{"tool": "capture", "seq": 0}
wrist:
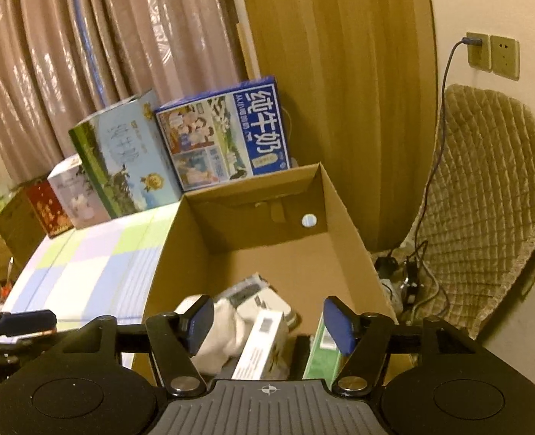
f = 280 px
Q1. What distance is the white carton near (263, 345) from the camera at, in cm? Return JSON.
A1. {"answer_cm": 25.7}

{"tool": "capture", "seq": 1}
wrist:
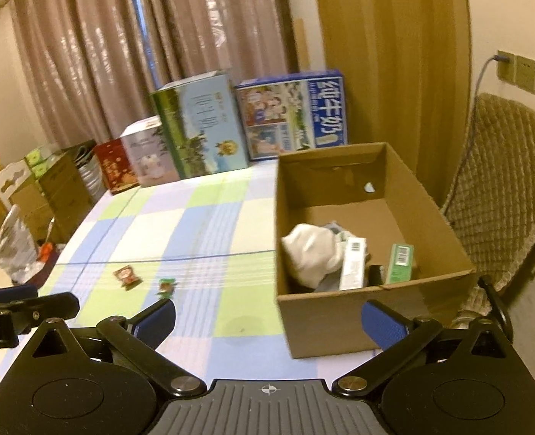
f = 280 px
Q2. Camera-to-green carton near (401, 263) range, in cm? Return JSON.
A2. {"answer_cm": 35.7}

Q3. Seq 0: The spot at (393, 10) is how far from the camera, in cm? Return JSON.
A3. {"answer_cm": 54.2}

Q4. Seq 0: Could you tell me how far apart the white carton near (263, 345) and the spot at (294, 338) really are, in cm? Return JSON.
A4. {"answer_cm": 8.7}

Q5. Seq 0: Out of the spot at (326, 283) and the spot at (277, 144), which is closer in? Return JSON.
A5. {"answer": "spot at (326, 283)"}

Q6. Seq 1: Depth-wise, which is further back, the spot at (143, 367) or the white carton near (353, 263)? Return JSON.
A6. {"answer": "white carton near (353, 263)"}

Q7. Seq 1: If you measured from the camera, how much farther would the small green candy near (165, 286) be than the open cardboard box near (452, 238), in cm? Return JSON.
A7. {"answer_cm": 19.0}

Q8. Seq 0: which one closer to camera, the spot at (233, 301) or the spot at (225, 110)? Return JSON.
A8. {"answer": "spot at (233, 301)"}

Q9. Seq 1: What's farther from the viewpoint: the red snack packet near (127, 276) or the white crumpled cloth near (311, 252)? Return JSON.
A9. {"answer": "red snack packet"}

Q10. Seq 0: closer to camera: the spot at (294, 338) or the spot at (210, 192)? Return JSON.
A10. {"answer": "spot at (294, 338)"}

